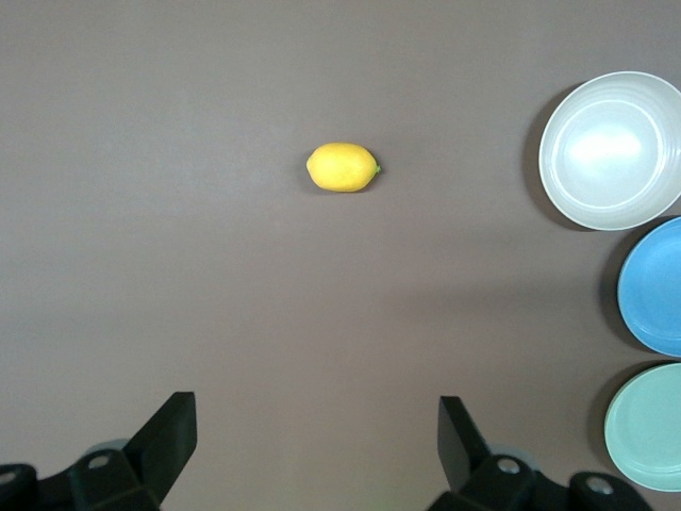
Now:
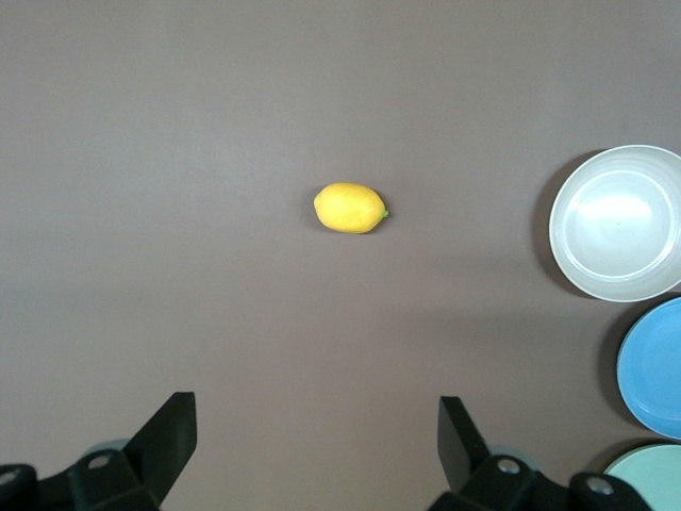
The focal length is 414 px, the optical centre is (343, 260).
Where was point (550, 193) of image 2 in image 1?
[537, 130]
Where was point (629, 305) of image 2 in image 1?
[625, 231]
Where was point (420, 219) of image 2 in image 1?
[413, 172]
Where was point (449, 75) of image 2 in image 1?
[426, 24]
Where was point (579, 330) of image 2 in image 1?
[578, 263]
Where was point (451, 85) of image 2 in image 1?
[429, 34]
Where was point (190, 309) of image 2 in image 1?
[200, 284]
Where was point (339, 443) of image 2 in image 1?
[357, 397]
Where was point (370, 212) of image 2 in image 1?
[363, 168]
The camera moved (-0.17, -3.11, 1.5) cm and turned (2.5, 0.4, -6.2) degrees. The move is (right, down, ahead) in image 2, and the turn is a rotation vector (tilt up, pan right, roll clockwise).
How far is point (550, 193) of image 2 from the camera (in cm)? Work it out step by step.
Match in image 1: (537, 130)
Lens distortion: small
With the camera's turn undone = (537, 130) rotated by (-2.5, -0.4, 6.2) degrees = (543, 171)
Parallax in y = 171 - 193 = -22 px
Pixels from centre = 171 - 260 = -89 px
Depth = (focal length * move down - pixels from centre * move ahead) / parallax = (414 * (-3.11) - (-89) * 1.5) / (-22) = (-1287.54 - (-133.5)) / (-22) = -1154.04 / (-22) = 52.5 cm
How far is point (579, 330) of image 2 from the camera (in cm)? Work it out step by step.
Match in image 1: (578, 263)
Lens distortion: small
With the camera's turn undone = (578, 263) rotated by (-2.5, -0.4, 6.2) degrees = (572, 306)
Parallax in y = 306 - 330 = -24 px
Pixels from centre = 306 - 260 = 46 px
Depth = (focal length * move down - pixels from centre * move ahead) / parallax = (414 * (-3.11) - 46 * 1.5) / (-24) = (-1287.54 - 69) / (-24) = -1356.54 / (-24) = 56.5 cm
